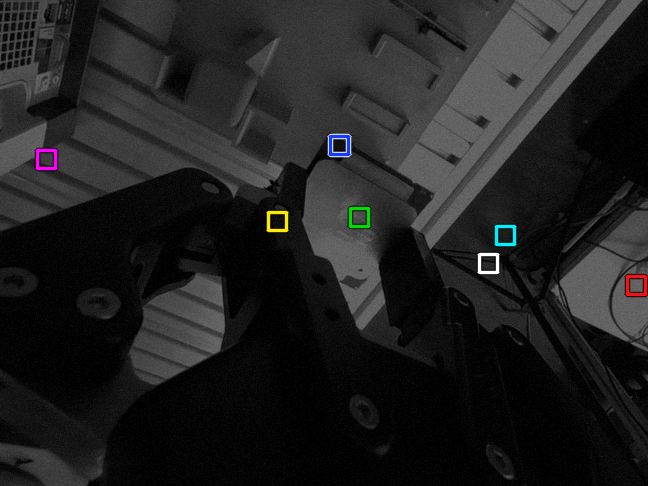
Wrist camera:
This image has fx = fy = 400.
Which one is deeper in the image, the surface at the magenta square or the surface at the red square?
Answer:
The surface at the red square
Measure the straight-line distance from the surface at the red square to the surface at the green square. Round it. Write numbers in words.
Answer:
One hundred fifty-seven centimetres
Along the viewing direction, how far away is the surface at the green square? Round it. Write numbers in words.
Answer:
Fifteen centimetres
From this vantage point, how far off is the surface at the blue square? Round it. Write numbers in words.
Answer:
Thirteen centimetres
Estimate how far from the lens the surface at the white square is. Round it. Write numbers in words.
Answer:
One hundred thirty-five centimetres
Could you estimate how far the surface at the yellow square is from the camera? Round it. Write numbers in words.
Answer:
Ten centimetres
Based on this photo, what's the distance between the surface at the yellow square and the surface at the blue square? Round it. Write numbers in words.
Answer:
Four centimetres
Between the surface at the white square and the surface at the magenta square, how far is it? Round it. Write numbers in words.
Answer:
One hundred twenty-nine centimetres
